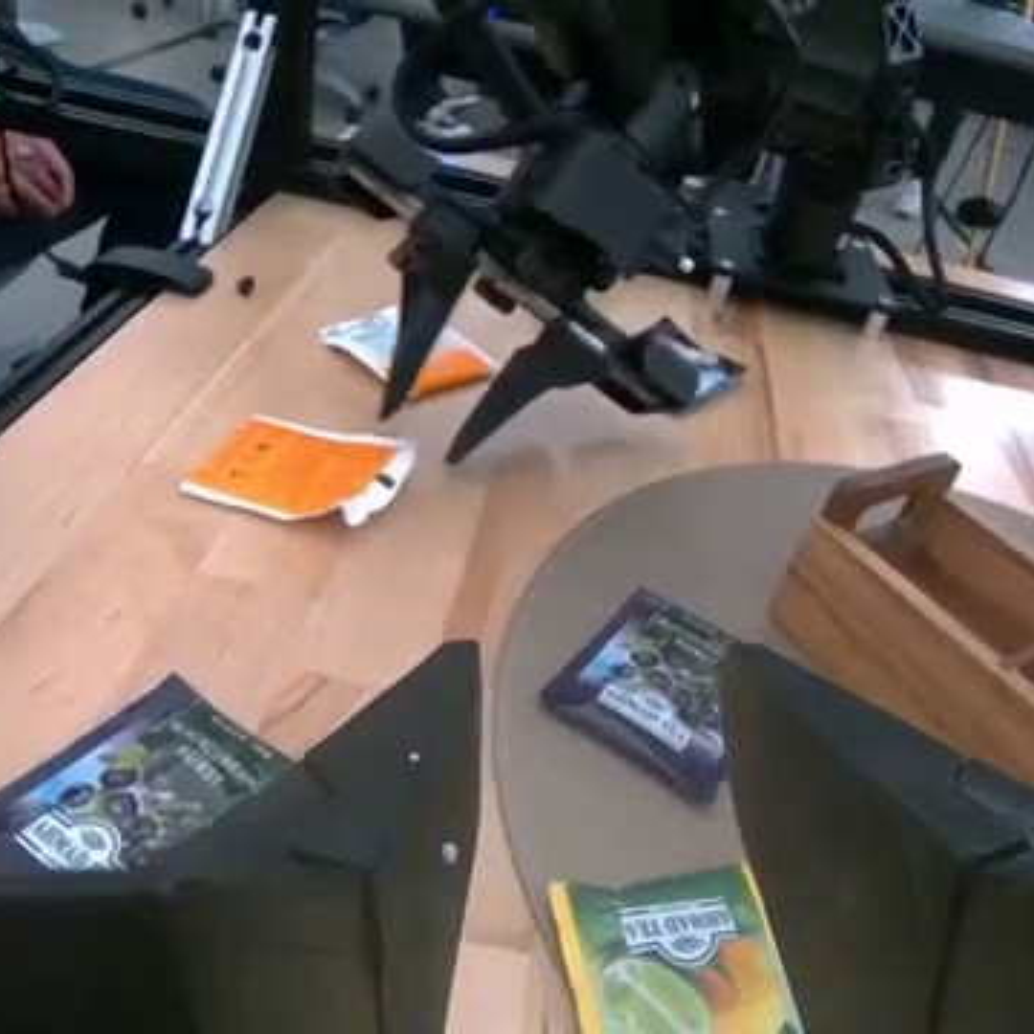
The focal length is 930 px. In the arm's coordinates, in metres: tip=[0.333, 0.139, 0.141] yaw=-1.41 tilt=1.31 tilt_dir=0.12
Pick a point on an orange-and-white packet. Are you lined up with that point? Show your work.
Orange-and-white packet: at (288, 472)
Where the gripper would land if lowered vertically: below the image
Error right in the image ≈ -0.085 m
Error up in the image ≈ 0.248 m
Image right, in the arm's axes = (cos(yaw), sin(yaw)) = (cos(-1.41), sin(-1.41)) = (0.160, -0.987)
Image up, in the arm's axes = (-sin(yaw), cos(yaw)) = (0.987, 0.160)
Move = error right · image right + error up · image up = -0.085 · (0.160, -0.987) + 0.248 · (0.987, 0.160) = (0.231, 0.124) m
Goal = tip + move = (0.333, 0.139) + (0.231, 0.124) = (0.564, 0.263) m
Length of the move = √(0.231² + 0.124²) = 0.262 m
Lined up (within 0.02 m)? 0.262 ≥ 0.02, so no
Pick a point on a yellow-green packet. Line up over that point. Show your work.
Yellow-green packet: at (664, 937)
Where the gripper would land if lowered vertically: below the image
Error right in the image ≈ 0.053 m
Error up in the image ≈ 0.057 m
Image right, in the arm's axes = (cos(yaw), sin(yaw)) = (cos(-1.41), sin(-1.41)) = (0.160, -0.987)
Image up, in the arm's axes = (-sin(yaw), cos(yaw)) = (0.987, 0.160)
Move = error right · image right + error up · image up = 0.053 · (0.160, -0.987) + 0.057 · (0.987, 0.160) = (0.065, -0.043) m
Goal = tip + move = (0.333, 0.139) + (0.065, -0.043) = (0.398, 0.096) m
Length of the move = √(0.065² + (-0.043)²) = 0.078 m
Lined up to begin with (within 0.02 m)? 0.078 ≥ 0.02, so no
